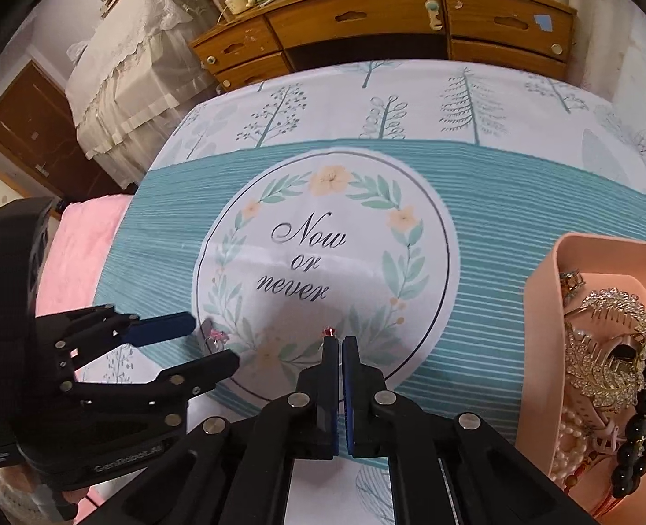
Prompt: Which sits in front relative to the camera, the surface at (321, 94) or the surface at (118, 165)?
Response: The surface at (321, 94)

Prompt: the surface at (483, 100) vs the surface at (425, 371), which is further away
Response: The surface at (483, 100)

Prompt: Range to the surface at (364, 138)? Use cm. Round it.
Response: About 21 centimeters

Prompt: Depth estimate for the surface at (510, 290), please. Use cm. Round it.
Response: About 13 centimeters

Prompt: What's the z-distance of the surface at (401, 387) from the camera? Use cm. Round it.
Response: About 13 centimeters

